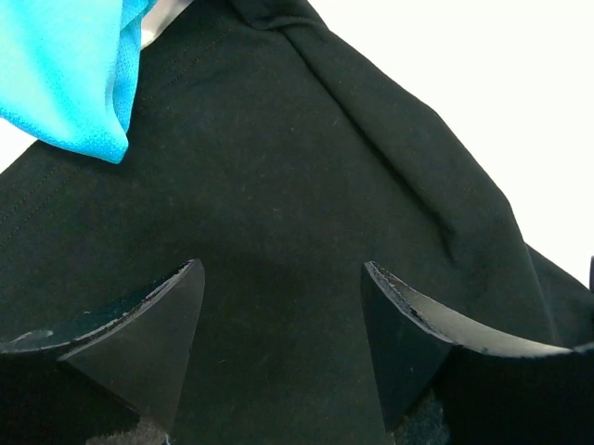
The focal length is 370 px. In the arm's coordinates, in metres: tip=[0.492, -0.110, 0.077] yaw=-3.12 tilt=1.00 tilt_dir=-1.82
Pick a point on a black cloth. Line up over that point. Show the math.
Black cloth: pixel (281, 164)
Going straight down, the gripper lands at: (249, 263)
Offset right in the picture ≈ 0.017 m
Offset up in the picture ≈ 0.056 m
Picture right, in the arm's axes = (cos(yaw), sin(yaw)) = (cos(-3.12), sin(-3.12)) = (-1.000, -0.022)
Picture up, in the arm's axes = (-sin(yaw), cos(yaw)) = (0.022, -1.000)
Move = offset right × picture right + offset up × picture up = 0.017 × (-1.000, -0.022) + 0.056 × (0.022, -1.000) = (-0.016, -0.056) m
New position = tip + move = (0.492, -0.110) + (-0.016, -0.056) = (0.476, -0.166) m
Distance to move = √((-0.016)² + (-0.056)²) = 0.058 m
Lined up before the move (within 0.02 m)? 0.058 ≥ 0.02, so no
